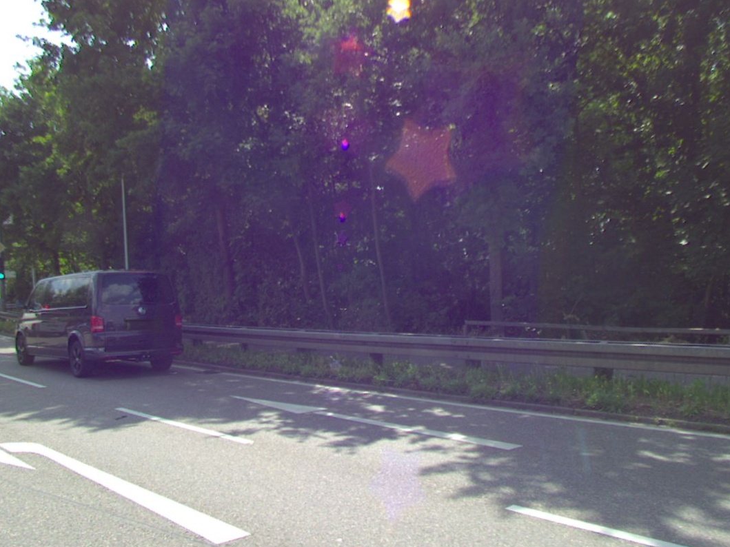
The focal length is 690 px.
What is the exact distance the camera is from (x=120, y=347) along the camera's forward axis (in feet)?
37.4

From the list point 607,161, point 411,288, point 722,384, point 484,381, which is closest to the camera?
point 722,384

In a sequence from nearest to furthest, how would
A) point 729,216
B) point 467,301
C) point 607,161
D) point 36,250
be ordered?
point 729,216, point 607,161, point 467,301, point 36,250

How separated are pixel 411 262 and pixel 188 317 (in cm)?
1124

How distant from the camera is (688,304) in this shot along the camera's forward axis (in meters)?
14.2

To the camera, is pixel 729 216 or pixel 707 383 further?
pixel 729 216

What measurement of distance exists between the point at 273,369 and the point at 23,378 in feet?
16.0

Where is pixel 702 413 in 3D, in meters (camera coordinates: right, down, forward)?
(3.60, 1.45, 7.53)

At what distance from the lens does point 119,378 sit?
41.5 feet

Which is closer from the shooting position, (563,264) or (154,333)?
(154,333)

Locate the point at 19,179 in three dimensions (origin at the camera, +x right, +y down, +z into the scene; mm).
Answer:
(-14085, -3731, 27426)

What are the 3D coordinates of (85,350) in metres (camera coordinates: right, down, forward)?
(-5.10, 1.35, 12.24)

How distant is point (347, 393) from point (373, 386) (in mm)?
433

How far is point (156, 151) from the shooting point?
17282mm

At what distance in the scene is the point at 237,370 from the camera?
1309 cm

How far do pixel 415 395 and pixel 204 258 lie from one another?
18.2 metres

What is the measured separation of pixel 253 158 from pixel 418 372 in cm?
746

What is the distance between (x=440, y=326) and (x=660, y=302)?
4.87 metres

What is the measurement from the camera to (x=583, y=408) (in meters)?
8.25

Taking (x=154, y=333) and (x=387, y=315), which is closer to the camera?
(x=154, y=333)

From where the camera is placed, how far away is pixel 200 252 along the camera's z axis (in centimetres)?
2682

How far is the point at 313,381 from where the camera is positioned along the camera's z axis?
37.8 ft

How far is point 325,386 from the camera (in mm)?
11115
